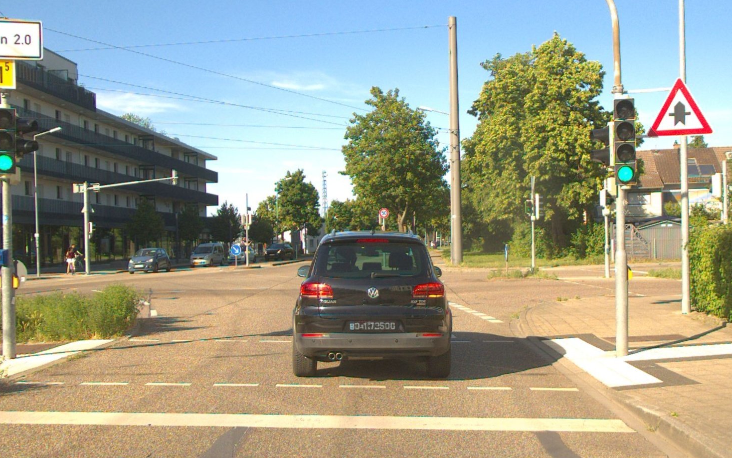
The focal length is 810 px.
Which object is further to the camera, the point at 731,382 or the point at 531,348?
the point at 531,348

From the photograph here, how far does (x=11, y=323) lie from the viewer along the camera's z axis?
13407mm

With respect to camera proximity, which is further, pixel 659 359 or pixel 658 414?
pixel 659 359

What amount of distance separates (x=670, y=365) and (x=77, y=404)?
6.67 metres

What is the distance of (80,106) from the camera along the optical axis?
65424mm

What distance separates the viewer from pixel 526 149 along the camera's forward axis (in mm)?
39811

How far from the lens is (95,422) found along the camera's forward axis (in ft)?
22.5

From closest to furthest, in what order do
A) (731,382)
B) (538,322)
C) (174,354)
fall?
(731,382), (174,354), (538,322)

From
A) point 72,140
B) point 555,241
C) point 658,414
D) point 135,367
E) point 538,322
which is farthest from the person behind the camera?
point 72,140

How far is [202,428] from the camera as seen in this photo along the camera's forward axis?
22.1 ft

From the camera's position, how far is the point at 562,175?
3963cm

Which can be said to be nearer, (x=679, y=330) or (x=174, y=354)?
(x=174, y=354)

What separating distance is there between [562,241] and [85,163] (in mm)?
44306

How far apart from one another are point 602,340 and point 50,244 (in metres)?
55.2

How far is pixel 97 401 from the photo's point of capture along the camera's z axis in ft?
25.7

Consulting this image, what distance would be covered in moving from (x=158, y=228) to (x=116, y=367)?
5978 cm

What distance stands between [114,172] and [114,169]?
273 mm

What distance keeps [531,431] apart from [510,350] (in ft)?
16.4

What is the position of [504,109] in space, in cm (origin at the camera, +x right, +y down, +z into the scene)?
(712, -581, 4108)

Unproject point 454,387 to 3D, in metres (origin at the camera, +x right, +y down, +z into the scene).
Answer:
(0.97, 1.66, 8.83)

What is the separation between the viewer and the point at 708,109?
10.2m

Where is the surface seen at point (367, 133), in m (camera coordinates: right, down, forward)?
(0.16, -6.79, 60.53)

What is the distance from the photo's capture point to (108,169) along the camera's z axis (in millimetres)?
75612
